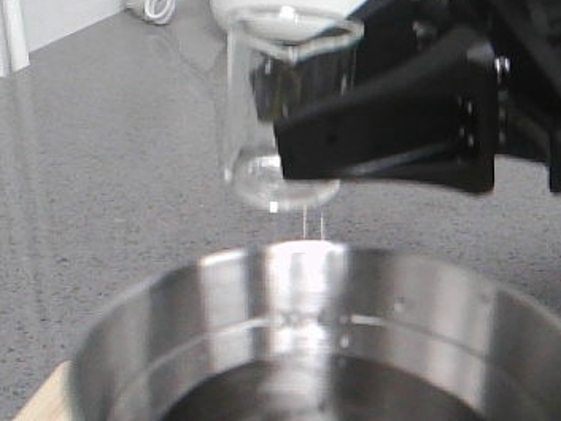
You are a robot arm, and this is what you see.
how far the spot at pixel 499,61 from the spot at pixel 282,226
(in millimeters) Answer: About 312 millimetres.
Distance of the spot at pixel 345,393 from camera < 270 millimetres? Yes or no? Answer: Yes.
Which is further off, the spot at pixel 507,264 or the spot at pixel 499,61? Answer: The spot at pixel 507,264.
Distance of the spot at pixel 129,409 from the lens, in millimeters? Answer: About 116 millimetres.
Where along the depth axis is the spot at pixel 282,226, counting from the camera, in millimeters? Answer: About 549 millimetres.
